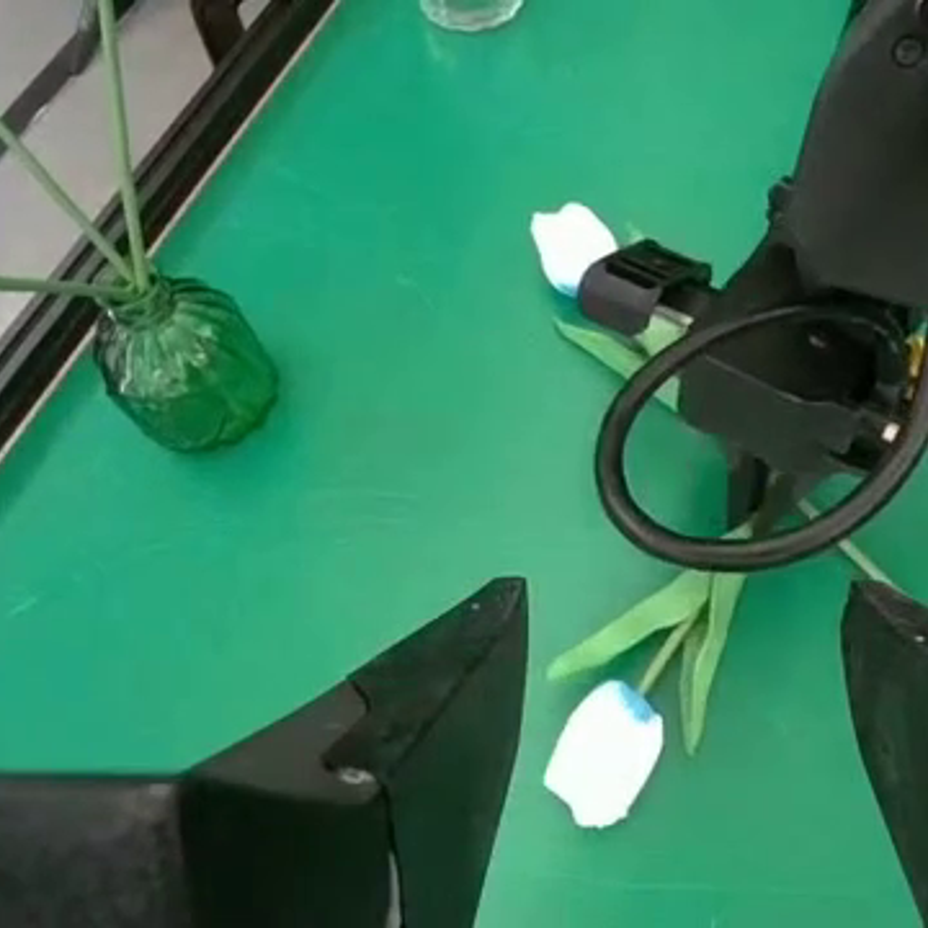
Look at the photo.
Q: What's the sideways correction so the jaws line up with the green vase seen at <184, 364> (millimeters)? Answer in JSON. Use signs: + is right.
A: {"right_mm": -176}
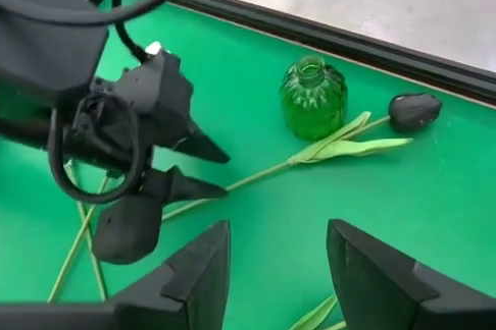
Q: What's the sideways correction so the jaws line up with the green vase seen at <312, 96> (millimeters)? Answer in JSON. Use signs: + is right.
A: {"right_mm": 47}
